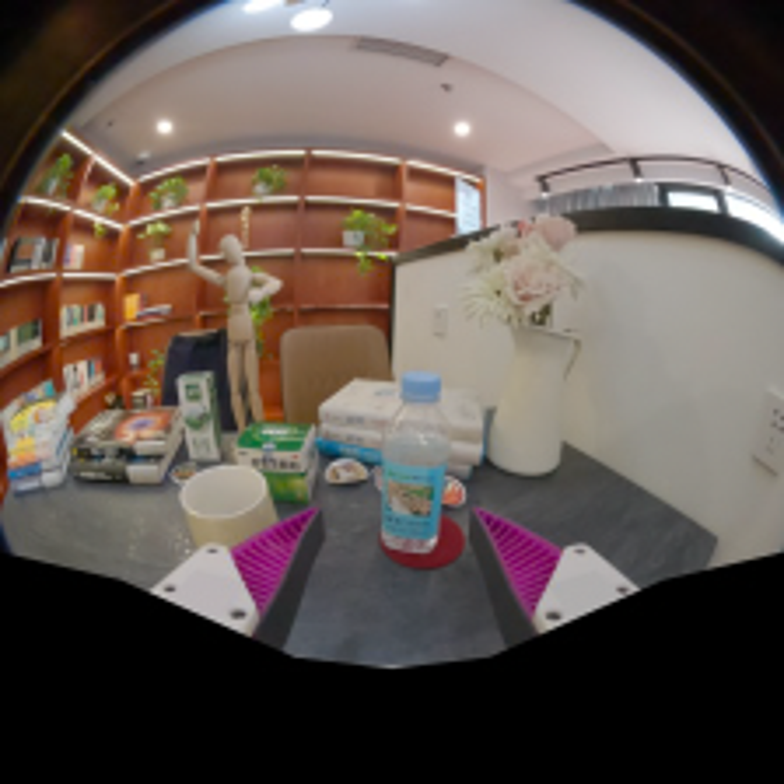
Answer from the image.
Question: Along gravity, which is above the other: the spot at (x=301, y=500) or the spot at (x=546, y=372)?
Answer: It's the spot at (x=546, y=372).

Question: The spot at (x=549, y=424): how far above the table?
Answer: Its height is 7.8 cm.

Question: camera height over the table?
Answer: It's 23.4 cm up.

